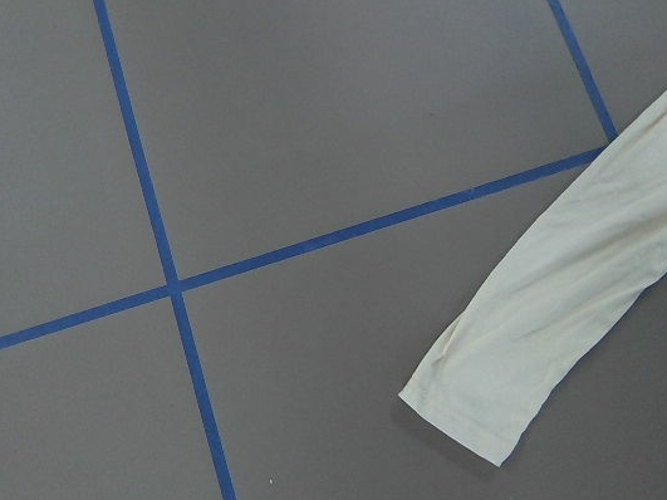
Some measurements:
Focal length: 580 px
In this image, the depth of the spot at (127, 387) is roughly 48 centimetres.
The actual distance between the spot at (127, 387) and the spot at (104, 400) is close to 2 centimetres.
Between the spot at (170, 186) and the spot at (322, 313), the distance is 17 centimetres.
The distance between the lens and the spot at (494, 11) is 53 centimetres.
